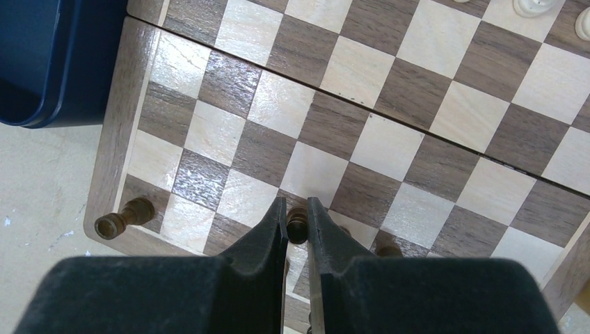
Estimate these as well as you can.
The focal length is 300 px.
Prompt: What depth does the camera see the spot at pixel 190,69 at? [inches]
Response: 6.6 inches.

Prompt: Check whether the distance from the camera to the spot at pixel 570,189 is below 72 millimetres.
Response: No.

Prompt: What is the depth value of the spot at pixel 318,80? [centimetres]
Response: 15.9 centimetres.

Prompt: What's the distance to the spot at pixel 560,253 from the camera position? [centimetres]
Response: 15.9 centimetres.

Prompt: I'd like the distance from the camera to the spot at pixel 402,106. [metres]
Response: 0.155 metres.

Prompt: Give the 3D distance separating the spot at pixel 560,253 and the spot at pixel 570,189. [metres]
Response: 0.035 metres.

